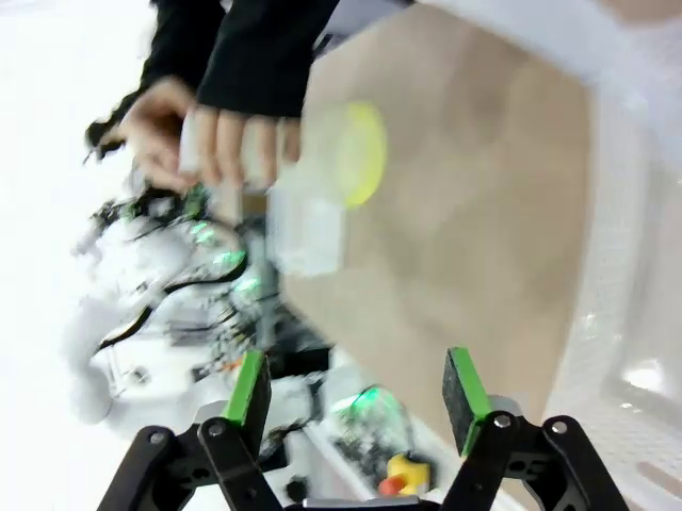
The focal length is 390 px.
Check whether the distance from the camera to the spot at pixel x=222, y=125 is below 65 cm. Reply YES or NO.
YES
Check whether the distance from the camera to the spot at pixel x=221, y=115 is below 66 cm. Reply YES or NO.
YES
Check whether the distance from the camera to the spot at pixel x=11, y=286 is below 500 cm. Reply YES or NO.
YES
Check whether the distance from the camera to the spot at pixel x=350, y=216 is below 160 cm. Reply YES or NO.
YES
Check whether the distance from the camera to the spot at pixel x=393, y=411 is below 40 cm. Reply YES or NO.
NO
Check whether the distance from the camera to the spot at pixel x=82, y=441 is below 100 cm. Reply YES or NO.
NO
